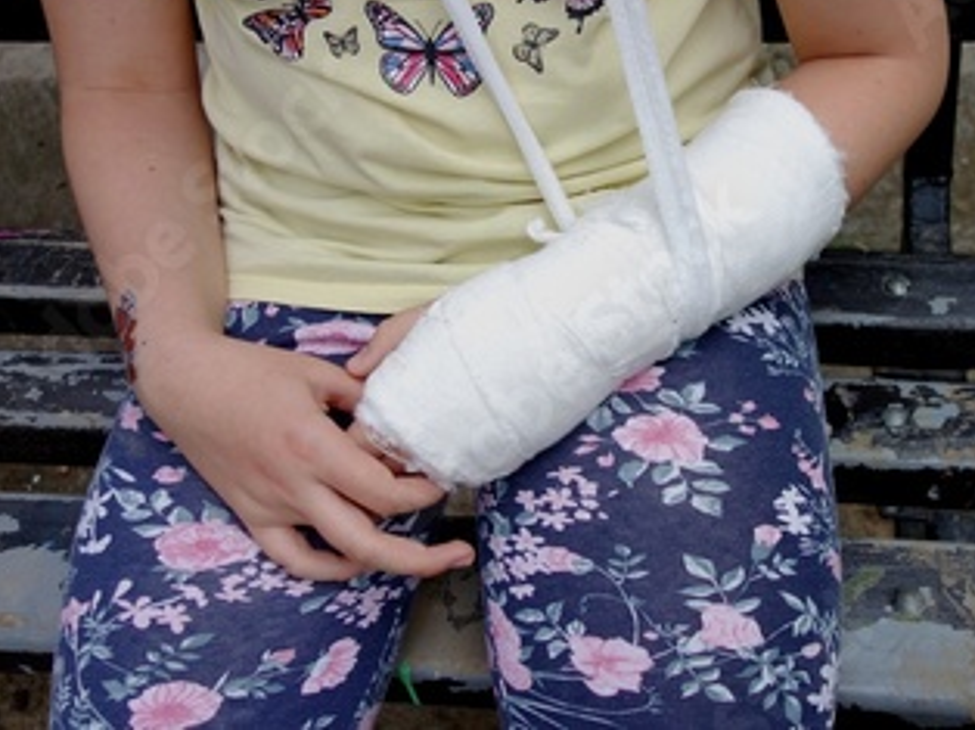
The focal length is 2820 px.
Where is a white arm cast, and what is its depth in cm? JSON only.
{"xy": [600, 302], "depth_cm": 109.5}
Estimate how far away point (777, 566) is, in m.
1.12
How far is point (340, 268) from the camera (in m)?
1.21
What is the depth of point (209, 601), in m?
1.14
